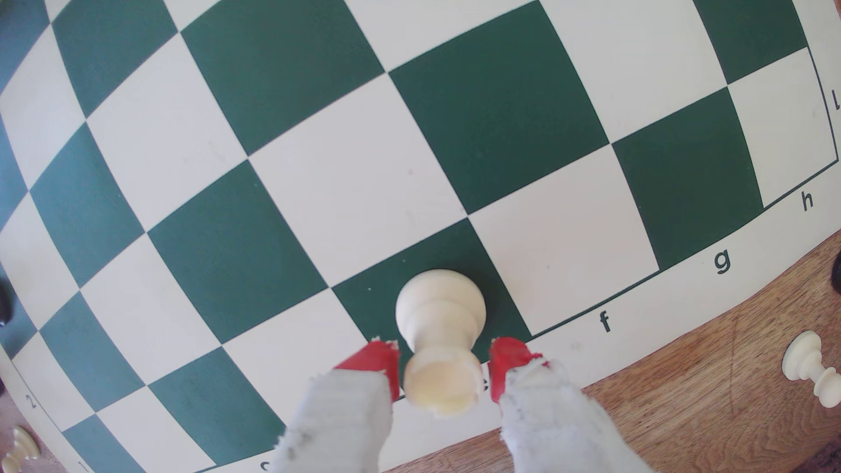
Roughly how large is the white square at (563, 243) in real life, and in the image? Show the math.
True size ≈ 3.6 cm
Edge pixels: (500, 276), (636, 207)
Size in pixels = √((636 - 500)² + (276 - 207)²) = 153 px
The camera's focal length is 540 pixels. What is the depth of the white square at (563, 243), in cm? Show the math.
Depth = focal length × true size / size in pixels = 540 × 3.6 / 153 = 12.7 cm
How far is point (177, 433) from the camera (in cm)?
14.3
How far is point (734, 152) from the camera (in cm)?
11.4
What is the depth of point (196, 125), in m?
0.109
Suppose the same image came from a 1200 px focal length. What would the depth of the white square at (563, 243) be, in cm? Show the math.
Depth = focal length × true size / size in pixels = 1200 × 3.6 / 153 = 28.2 cm
